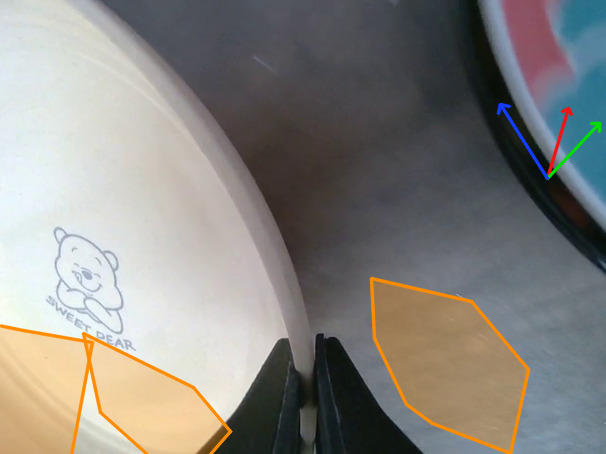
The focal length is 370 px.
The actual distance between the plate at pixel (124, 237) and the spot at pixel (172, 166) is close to 3.4 centimetres.
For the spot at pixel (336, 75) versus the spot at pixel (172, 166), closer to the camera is the spot at pixel (172, 166).
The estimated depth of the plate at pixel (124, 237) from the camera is 12.0 centimetres.
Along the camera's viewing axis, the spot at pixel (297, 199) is 15.2 centimetres out.
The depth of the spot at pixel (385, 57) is 12.8 centimetres.
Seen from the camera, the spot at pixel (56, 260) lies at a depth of 13.7 centimetres.
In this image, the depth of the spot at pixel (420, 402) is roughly 15.1 centimetres.
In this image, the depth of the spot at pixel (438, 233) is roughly 13.4 centimetres.
